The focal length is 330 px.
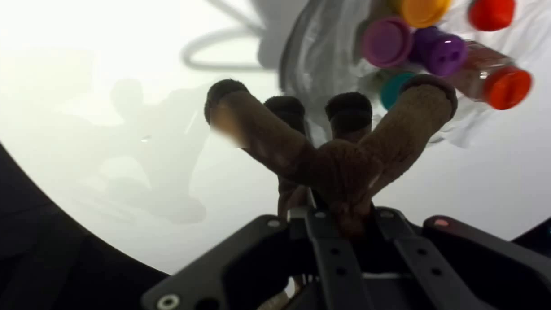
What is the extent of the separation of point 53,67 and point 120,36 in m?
0.088

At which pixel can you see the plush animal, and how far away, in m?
(341, 165), 0.131 m

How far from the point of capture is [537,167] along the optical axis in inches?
21.64

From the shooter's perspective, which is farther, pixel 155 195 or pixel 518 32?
pixel 155 195

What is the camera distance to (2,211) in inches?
54.08

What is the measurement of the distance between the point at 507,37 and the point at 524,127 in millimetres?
162

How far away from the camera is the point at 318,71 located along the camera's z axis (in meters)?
0.374

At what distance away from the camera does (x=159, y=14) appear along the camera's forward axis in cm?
35.4

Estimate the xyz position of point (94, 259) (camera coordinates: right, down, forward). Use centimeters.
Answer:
(-77.2, 44.7, 140.1)

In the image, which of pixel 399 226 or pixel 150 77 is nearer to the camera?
pixel 399 226

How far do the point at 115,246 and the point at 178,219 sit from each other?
4.75 inches

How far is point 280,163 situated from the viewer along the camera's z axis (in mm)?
135

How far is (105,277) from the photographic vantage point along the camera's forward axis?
1.374 m

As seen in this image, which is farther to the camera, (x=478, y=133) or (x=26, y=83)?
(x=478, y=133)

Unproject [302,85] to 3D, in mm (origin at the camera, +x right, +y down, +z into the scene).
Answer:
(33, -85, 404)

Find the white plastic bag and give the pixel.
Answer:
[325, 42]

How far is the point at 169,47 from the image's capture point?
375 millimetres

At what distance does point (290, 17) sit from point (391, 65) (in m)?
0.124

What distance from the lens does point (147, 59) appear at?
0.381 meters
